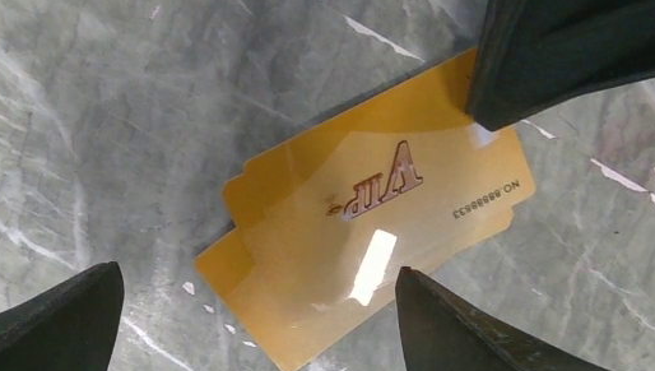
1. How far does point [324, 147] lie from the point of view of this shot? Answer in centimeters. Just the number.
17.8
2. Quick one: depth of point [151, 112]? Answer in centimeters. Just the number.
16.9
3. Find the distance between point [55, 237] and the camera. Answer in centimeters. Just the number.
17.1
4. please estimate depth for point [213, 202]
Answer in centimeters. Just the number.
17.8
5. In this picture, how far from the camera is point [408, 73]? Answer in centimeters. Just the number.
18.1
